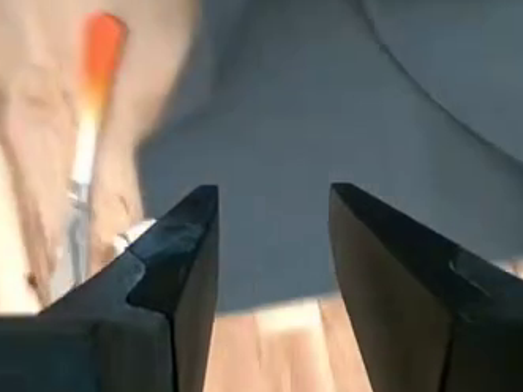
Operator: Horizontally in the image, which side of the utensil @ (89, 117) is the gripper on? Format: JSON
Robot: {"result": "right"}
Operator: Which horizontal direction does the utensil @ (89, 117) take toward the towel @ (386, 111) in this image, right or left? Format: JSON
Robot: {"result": "right"}
